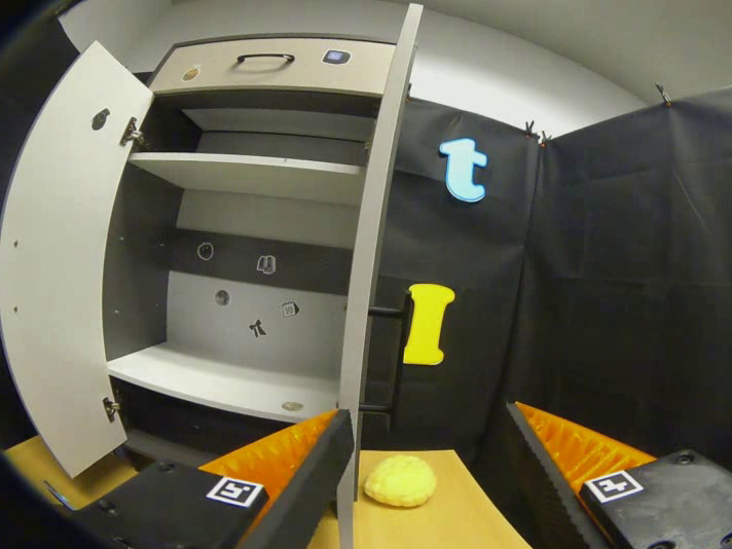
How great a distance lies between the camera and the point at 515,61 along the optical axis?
5.786 feet

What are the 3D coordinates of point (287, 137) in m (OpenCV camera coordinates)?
(-0.216, -0.394, 0.769)

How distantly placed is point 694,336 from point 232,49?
1243 millimetres

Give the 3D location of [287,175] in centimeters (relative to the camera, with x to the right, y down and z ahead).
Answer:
(-14.4, -19.5, 54.9)

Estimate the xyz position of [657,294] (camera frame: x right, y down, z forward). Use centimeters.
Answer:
(74.3, 7.1, 60.4)

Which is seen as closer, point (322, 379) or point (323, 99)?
point (323, 99)

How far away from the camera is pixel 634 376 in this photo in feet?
2.03

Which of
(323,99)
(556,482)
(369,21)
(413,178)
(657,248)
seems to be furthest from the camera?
(369,21)

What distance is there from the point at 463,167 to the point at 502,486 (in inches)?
59.32

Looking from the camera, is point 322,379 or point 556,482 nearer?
point 556,482

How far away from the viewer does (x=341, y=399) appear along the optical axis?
23.9 centimetres

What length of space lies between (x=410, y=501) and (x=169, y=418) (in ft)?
2.07

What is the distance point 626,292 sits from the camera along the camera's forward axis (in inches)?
28.10

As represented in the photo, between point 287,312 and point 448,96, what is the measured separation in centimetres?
138.5

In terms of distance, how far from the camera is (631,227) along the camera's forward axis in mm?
720

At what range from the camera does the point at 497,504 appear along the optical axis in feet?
3.26

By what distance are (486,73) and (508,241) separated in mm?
1519

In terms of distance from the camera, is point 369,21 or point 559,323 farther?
point 369,21

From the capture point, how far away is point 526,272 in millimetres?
1195

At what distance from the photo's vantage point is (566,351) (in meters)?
0.90

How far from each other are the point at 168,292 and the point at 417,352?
876 mm

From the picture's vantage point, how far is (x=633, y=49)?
141.7 centimetres

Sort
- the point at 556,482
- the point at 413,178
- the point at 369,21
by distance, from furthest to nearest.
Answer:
the point at 369,21 → the point at 413,178 → the point at 556,482
